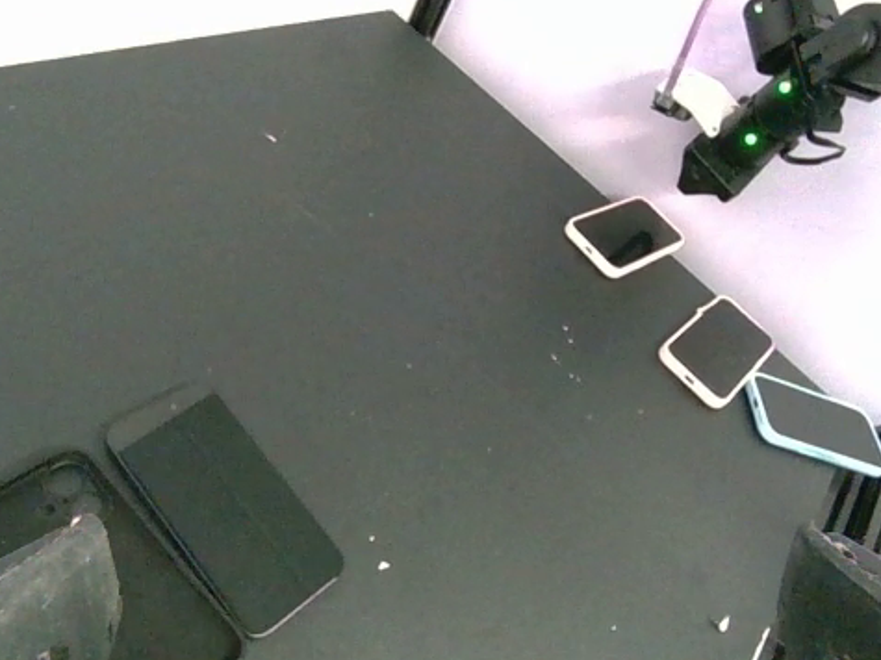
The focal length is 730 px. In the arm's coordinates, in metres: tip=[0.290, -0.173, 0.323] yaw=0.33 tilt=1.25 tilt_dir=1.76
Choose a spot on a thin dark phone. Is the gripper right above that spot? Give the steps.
Thin dark phone: pixel (243, 527)
Where the gripper would land: below the image
Offset right in the image ≈ 0.000 m
Offset up in the image ≈ 0.157 m
Image right, in the arm's axes = (cos(yaw), sin(yaw)) = (cos(0.33), sin(0.33)) = (0.946, 0.324)
Image up, in the arm's axes = (-sin(yaw), cos(yaw)) = (-0.324, 0.946)
Move = offset right * image right + offset up * image up = 0.000 * (0.946, 0.324) + 0.157 * (-0.324, 0.946) = (-0.051, 0.149) m
New position = tip + move = (0.290, -0.173) + (-0.051, 0.149) = (0.239, -0.024) m
Length of the move = sqrt((-0.051)^2 + 0.149^2) = 0.157 m
Lined up (within 0.02 m)? 0.157 >= 0.02, so no
